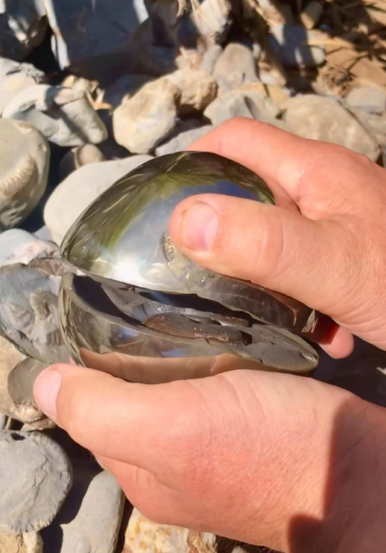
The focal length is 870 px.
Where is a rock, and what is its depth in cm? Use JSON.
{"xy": [83, 192], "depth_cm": 34.7}
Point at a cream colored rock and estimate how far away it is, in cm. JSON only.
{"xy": [328, 124], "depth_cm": 38.3}
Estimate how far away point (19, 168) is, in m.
0.34
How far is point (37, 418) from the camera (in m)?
0.31
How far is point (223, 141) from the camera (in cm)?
29.8
